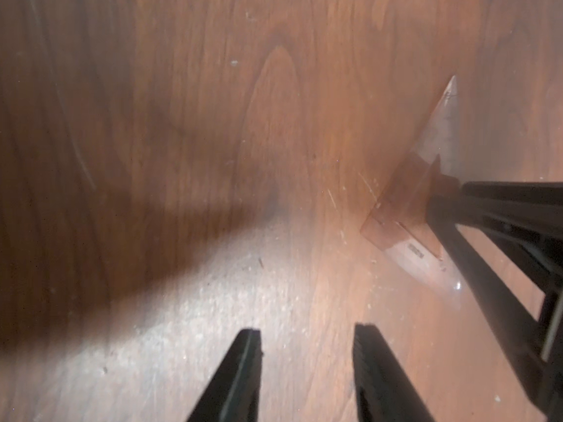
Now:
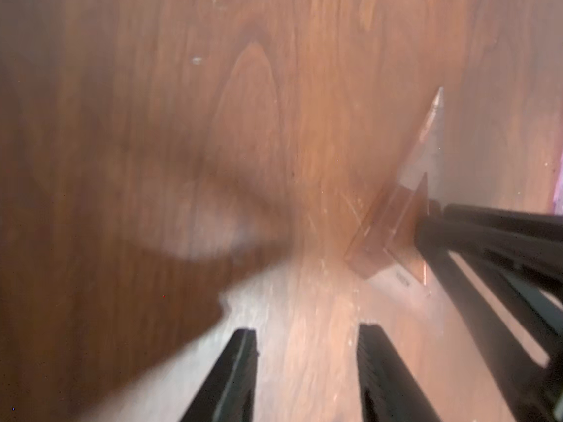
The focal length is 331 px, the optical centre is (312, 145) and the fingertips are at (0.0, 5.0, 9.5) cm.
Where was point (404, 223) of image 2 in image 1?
[416, 201]
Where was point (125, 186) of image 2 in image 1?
[182, 163]
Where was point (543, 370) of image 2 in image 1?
[536, 321]
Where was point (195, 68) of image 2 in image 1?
[233, 69]
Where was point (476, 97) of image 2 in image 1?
[491, 85]
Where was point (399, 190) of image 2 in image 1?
[411, 170]
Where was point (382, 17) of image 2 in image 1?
[393, 16]
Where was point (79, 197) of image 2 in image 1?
[149, 170]
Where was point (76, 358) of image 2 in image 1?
[148, 294]
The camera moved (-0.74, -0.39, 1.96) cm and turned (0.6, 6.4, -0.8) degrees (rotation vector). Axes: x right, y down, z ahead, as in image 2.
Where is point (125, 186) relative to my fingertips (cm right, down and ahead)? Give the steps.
In image 1: (182, 163)
Lens distortion: small, but non-square pixels can throw off triangulation
Depth ≈ 8.7 cm
Right of the camera = (x - centre x) * depth / focal length = (125 - 312) * 8.7 / 331 = -4.9 cm
Down from the camera = (y - centre y) * depth / focal length = (186 - 145) * 8.7 / 331 = 1.1 cm
From the fingertips = (right, down, depth) - fingertips = (-4.9, 1.1, 8.7) - (0.0, 5.0, 9.5) = (-4.9, -3.9, -0.8) cm
Would the fingertips close on that exact spot? no
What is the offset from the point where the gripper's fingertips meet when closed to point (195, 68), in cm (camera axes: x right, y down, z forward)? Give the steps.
In image 1: (233, 69)
Lens distortion: small
Without the rotation = (233, 69) rotated by (-0.6, -6.4, 0.8) degrees = (194, 69)
Shift in x = 194 - 195 = -1 px, too small to triangulate
Depth ≈ 9.4 cm
Right of the camera ≈ -3.3 cm
Down from the camera ≈ -2.0 cm
From the fingertips = (right, down, depth) - fingertips = (-3.3, -2.0, 9.4) - (0.0, 5.0, 9.5) = (-3.3, -7.0, -0.1) cm
Would the fingertips close on that exact spot? no
